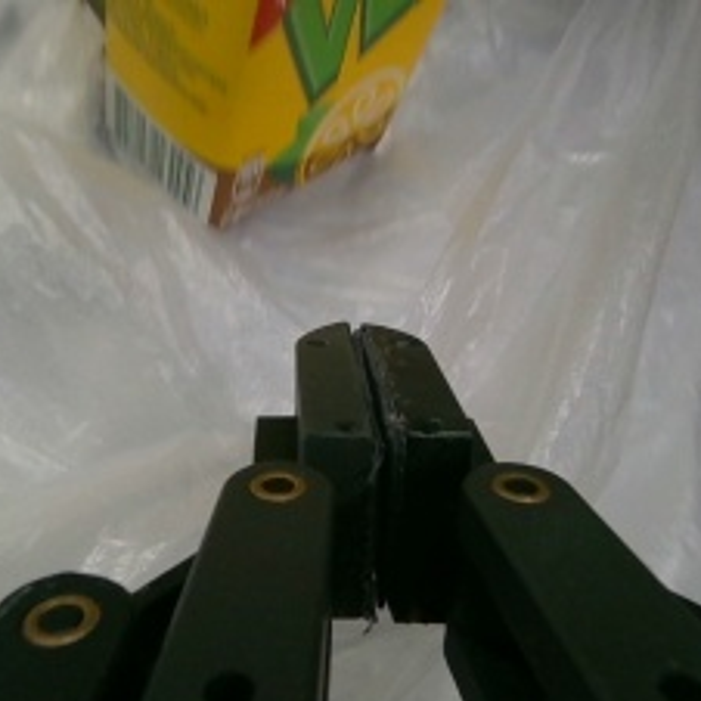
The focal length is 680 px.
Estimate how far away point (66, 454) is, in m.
0.129
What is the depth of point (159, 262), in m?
0.156
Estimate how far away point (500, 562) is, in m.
0.064
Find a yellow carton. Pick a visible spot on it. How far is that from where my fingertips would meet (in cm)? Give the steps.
Where the fingertips would meet: at (348, 384), depth ≈ 11.2 cm
Yellow carton: at (252, 79), depth ≈ 12.3 cm
Forward = object depth - fingertip depth = 12.3 - 11.2 = 1.1 cm
Right of the fingertips ≈ -1.6 cm
Down from the fingertips ≈ -5.6 cm
Straight-line distance = √(forward² + right² + down²) = √(1.1² + (-1.6)² + (-5.6)²) = 5.9 cm
